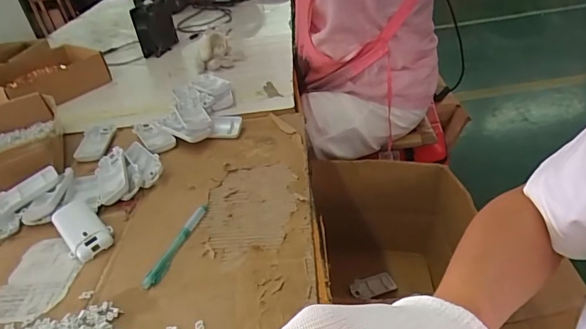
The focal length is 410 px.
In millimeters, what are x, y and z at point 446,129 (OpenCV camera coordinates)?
(473, -108, 1271)

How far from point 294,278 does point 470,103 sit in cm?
169.2

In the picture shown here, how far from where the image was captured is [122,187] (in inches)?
21.08

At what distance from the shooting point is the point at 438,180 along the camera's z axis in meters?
0.81

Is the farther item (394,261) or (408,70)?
(394,261)

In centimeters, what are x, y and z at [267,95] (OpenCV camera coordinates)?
(-4.6, -12.6, 75.2)

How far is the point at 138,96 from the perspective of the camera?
0.82 meters

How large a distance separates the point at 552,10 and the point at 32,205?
274.3 centimetres

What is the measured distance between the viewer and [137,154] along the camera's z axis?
603 millimetres

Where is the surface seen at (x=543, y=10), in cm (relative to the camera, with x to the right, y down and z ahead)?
(143.0, -87.6, 235.3)

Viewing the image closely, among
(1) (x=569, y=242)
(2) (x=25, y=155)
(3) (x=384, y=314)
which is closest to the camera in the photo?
(3) (x=384, y=314)

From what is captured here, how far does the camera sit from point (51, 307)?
16.60 inches

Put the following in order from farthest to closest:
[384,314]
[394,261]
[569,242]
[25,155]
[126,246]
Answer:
[394,261], [25,155], [126,246], [569,242], [384,314]

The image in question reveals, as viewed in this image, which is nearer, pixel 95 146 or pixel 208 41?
pixel 95 146

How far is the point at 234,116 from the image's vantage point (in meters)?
0.69

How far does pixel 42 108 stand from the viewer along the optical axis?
0.73m

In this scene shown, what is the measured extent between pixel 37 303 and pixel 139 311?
11.7 centimetres

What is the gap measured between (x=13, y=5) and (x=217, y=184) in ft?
3.44

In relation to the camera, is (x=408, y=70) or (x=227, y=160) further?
(x=408, y=70)

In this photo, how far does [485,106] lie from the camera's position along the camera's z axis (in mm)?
1831

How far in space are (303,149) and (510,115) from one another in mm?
1459

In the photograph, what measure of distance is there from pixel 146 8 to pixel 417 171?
0.70m

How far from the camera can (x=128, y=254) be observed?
46.7 centimetres
